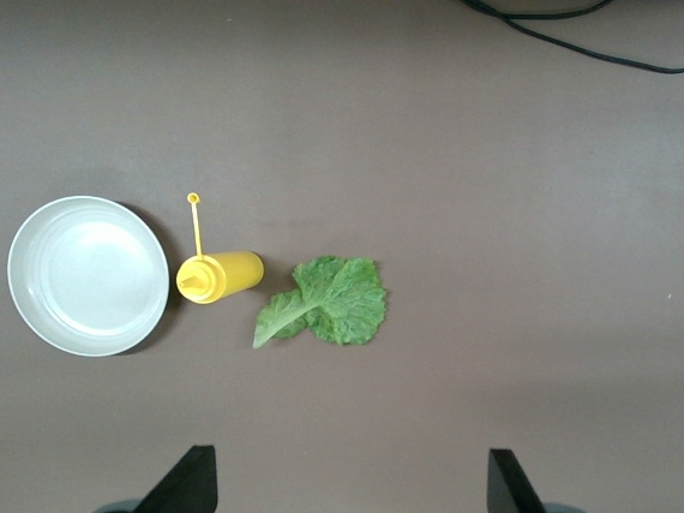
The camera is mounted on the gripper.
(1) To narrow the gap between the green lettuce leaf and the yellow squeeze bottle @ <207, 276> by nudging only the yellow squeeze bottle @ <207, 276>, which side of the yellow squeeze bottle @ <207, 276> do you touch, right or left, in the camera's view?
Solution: left
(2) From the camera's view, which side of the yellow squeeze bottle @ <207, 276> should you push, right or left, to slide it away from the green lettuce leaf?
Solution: right
